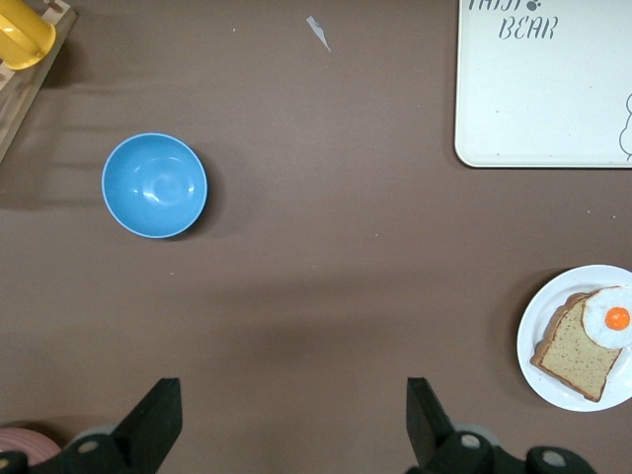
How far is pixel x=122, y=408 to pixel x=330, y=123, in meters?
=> Looks like 0.521 meters.
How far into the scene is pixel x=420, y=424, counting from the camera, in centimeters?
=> I'd say 12.8 centimeters.
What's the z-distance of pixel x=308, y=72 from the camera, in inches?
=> The camera is 20.9 inches from pixel x=308, y=72.
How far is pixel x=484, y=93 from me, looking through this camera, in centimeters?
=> It's 54.0 centimeters away.
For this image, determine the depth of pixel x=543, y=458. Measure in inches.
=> That's 3.7 inches.
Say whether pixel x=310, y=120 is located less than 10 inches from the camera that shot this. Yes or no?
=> No
